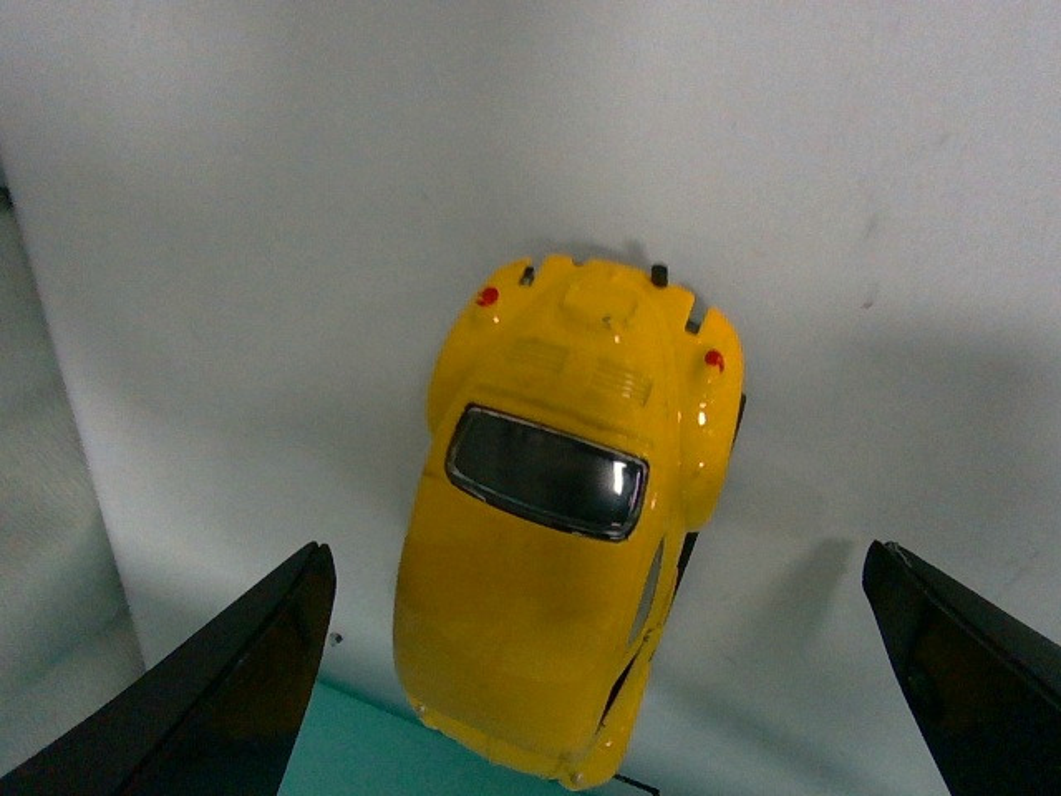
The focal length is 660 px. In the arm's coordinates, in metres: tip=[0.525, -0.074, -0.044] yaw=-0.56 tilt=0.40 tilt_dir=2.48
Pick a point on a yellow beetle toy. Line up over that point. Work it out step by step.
Yellow beetle toy: pixel (564, 514)
Where the gripper would land: (587, 546)
Offset right in the picture ≈ 0.002 m
Offset up in the picture ≈ 0.018 m
Picture right, in the arm's axes = (cos(yaw), sin(yaw)) = (cos(-0.56), sin(-0.56)) = (0.847, -0.531)
Picture up, in the arm's axes = (-sin(yaw), cos(yaw)) = (0.531, 0.847)
Move = offset right × picture right + offset up × picture up = 0.002 × (0.847, -0.531) + 0.018 × (0.531, 0.847) = (0.011, 0.014) m
New position = tip + move = (0.525, -0.074) + (0.011, 0.014) = (0.536, -0.060) m
Length of the move = √(0.011² + 0.014²) = 0.018 m
Lined up before the move (within 0.02 m)? 0.018 < 0.02, so yes
